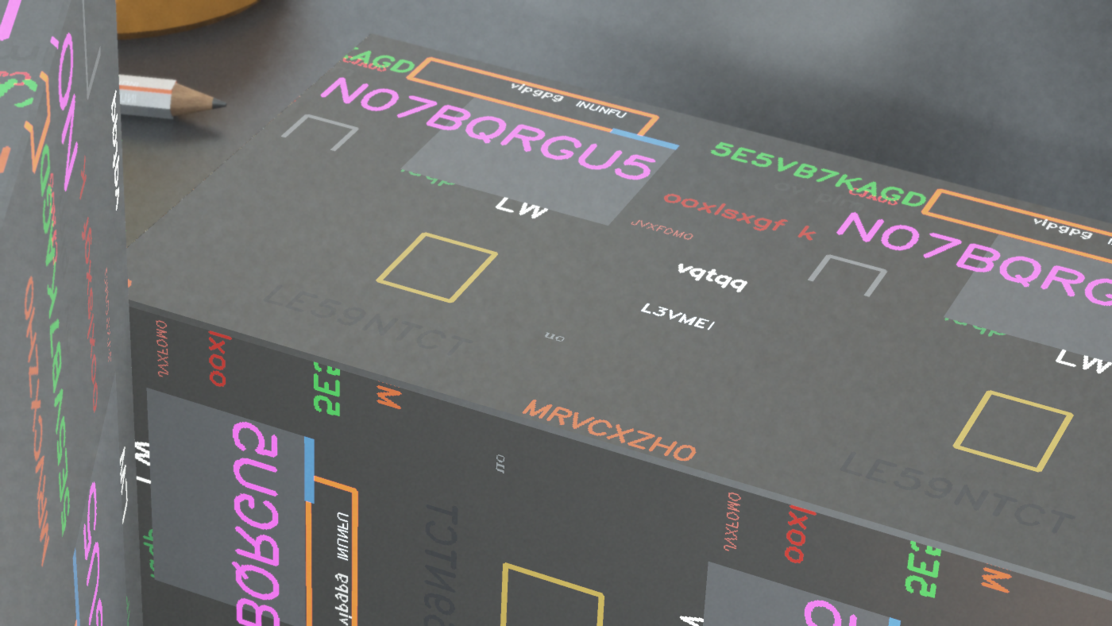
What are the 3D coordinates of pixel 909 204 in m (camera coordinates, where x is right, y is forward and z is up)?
(0.065, 0.561, 0.020)

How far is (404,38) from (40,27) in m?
0.358

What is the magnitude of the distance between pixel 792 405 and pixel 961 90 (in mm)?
288

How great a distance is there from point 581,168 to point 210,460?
9.1 cm

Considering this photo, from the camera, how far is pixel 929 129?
759mm

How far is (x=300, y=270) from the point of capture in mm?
534

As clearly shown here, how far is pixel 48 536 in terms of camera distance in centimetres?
43.9

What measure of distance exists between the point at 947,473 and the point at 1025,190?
0.839ft

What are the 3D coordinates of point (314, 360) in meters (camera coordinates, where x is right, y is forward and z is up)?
(-0.040, 0.512, -0.008)

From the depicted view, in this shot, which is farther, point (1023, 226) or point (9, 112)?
point (1023, 226)

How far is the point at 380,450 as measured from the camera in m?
0.515

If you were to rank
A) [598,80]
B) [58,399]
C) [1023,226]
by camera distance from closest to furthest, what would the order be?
[58,399] < [1023,226] < [598,80]

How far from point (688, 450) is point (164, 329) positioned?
0.313 ft

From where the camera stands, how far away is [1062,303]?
0.535 m

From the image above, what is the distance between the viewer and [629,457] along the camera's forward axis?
492mm

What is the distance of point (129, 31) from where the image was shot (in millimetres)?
776

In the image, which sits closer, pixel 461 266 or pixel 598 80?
pixel 461 266

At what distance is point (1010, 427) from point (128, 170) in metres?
0.291

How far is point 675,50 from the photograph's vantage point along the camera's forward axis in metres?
0.788

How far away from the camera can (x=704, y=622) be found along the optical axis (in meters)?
0.503

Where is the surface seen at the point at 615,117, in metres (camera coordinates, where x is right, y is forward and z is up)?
(0.011, 0.584, 0.038)

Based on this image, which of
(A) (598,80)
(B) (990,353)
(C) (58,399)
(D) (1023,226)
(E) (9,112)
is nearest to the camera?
(E) (9,112)
